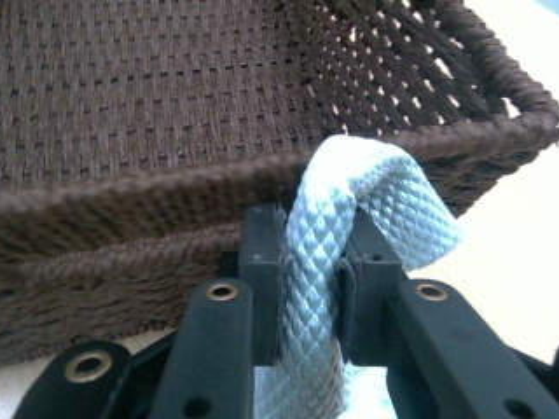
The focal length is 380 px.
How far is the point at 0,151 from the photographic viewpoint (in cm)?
23.6

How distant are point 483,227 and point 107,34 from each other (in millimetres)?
317

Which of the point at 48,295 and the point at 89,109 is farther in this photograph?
the point at 89,109

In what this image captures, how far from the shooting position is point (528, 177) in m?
0.268

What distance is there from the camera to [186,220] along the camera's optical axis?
119 mm

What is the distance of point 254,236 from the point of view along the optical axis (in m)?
0.084

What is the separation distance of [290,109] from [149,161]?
0.107 metres

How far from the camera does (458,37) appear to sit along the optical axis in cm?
17.0

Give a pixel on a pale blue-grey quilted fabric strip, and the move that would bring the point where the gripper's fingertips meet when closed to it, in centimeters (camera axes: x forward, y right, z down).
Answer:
(345, 229), offset (-2.9, 0.9, -0.2)

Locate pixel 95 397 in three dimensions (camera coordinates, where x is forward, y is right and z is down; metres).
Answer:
(0.051, -0.025, 0.026)

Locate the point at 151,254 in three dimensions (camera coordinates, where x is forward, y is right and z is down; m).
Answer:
(0.128, -0.044, 0.015)

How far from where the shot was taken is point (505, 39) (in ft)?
1.164

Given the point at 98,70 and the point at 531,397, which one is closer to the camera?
the point at 531,397

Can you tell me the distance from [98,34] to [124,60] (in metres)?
0.041

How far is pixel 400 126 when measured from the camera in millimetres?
203

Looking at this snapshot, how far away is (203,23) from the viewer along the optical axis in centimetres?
32.3

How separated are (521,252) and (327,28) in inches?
7.81
